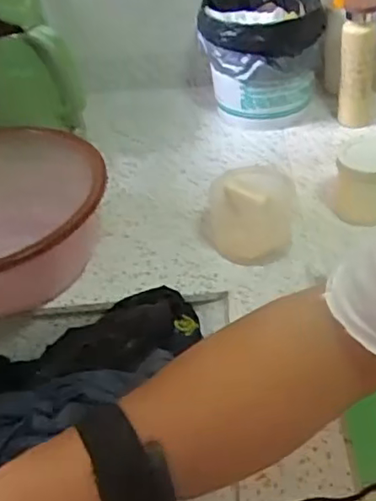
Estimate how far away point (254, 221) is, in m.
0.746
